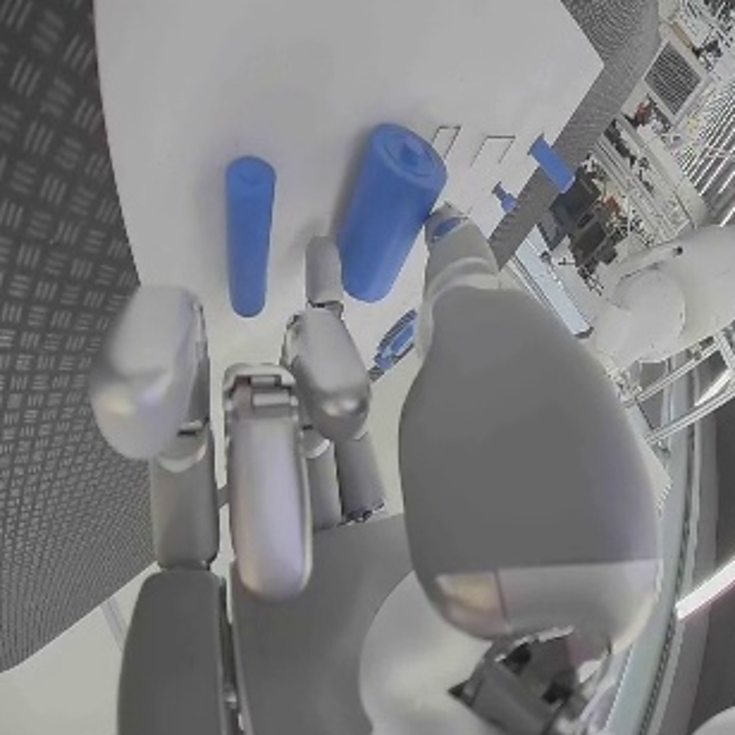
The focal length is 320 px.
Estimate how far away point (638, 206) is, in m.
1.050
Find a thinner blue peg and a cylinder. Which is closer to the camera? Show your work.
Thinner blue peg: at (251, 235), depth ~ 8.7 cm
Cylinder: at (387, 213), depth ~ 11.6 cm
Comparison: 8.7 < 11.6
Closer: thinner blue peg
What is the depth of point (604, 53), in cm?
23.0
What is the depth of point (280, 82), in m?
0.075
